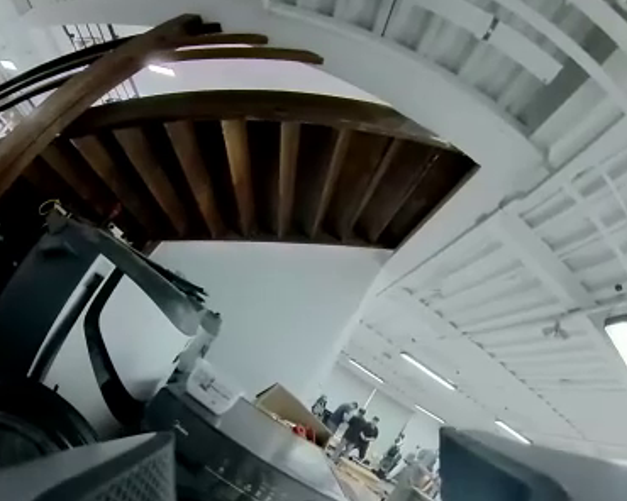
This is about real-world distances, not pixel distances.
The distance separating the spot at (344, 325) and the spot at (385, 100) is roughly 1.62 meters.
Relative to the camera, the spot at (299, 281) sits at a depth of 2.12 meters.
The distance between the lens and the spot at (385, 100) is 1.24 meters.
The camera is separated from the spot at (355, 190) by 1.70 meters.
The spot at (412, 159) and the spot at (299, 281) are 1.24 meters apart.
Taking depth into account, the spot at (355, 190) and the spot at (248, 215) are 0.78 meters apart.
